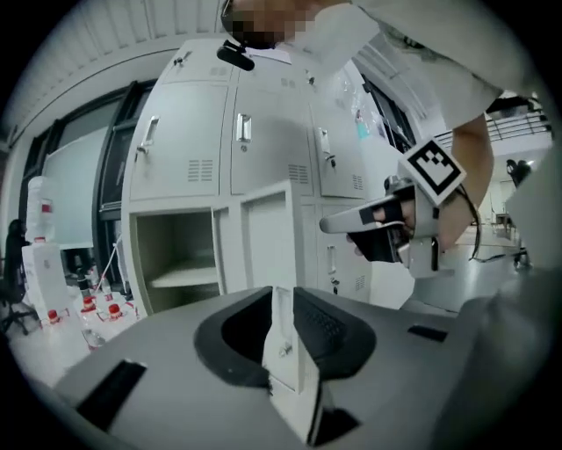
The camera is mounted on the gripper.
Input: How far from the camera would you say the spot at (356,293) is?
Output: 20.2 inches
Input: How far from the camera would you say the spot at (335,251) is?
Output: 18.2 inches
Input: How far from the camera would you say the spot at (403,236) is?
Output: 5.3 inches
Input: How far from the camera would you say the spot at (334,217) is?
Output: 6.5 inches
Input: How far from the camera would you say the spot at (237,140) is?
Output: 13.4 inches
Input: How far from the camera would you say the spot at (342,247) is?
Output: 18.7 inches
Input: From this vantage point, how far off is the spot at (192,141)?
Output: 11.6 inches
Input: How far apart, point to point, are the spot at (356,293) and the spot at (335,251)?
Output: 10.3 inches
